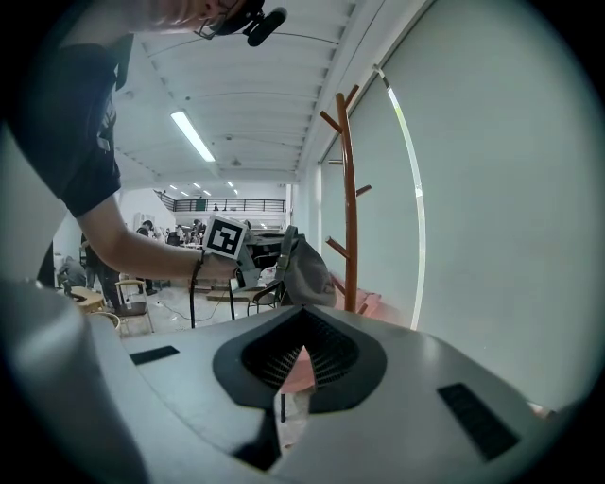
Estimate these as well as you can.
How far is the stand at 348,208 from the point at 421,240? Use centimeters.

approximately 60.1 cm

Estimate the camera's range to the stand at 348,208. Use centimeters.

approximately 38.7 cm

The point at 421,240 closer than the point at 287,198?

yes

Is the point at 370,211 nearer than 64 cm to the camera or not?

no

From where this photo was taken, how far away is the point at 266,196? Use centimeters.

approximately 394.6 cm

